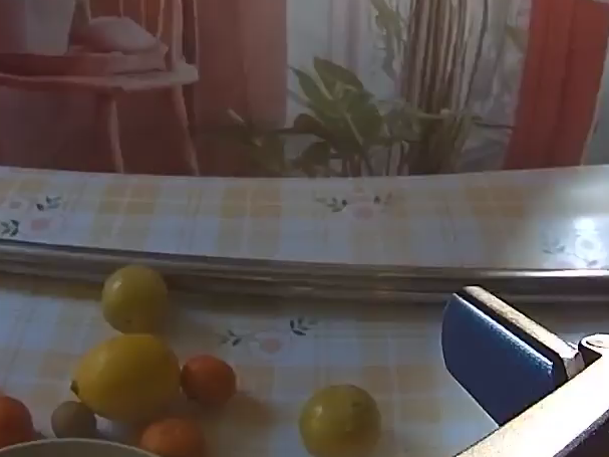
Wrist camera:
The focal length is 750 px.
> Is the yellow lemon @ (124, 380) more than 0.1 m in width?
no
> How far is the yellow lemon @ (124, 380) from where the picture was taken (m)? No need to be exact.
0.42
